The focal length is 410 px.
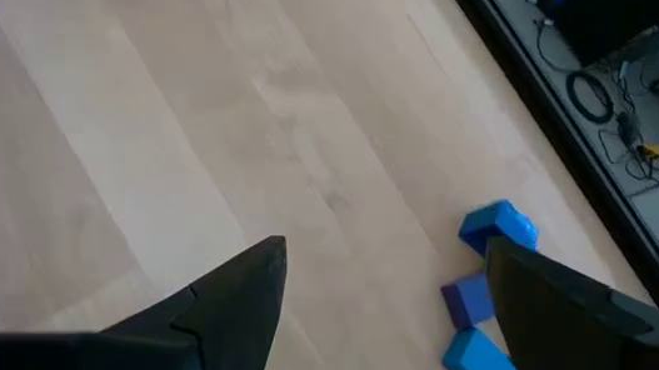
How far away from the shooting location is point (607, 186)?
0.30 m

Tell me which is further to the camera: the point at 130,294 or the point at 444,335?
the point at 444,335

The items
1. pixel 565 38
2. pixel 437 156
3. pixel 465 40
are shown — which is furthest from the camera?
pixel 565 38

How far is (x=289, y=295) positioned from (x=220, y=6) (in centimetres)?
16.9

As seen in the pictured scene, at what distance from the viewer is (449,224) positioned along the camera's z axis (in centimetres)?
25.3

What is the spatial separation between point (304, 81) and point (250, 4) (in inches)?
2.31

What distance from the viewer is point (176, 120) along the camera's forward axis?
205 millimetres

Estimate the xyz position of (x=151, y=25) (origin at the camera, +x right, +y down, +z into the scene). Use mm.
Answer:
(-94, -85, 217)

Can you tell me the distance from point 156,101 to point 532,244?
220 millimetres

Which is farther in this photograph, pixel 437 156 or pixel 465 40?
pixel 465 40

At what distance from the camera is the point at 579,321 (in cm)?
6.7

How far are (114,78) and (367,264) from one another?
0.520 feet

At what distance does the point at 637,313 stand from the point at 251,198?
0.17 meters

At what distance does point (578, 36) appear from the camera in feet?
6.63

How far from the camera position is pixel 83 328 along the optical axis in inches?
6.41

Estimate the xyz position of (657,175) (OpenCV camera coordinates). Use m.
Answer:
(1.674, -0.048, 1.972)

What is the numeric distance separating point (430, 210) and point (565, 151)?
0.493 feet

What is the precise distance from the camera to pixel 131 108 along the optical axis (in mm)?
199

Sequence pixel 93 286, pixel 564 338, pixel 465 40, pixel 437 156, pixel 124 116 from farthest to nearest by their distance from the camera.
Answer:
pixel 465 40
pixel 437 156
pixel 124 116
pixel 93 286
pixel 564 338

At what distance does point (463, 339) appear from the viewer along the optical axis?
0.720 ft

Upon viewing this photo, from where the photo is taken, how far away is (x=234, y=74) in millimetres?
227

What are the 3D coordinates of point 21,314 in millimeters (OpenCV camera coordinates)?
(-116, 49, 157)
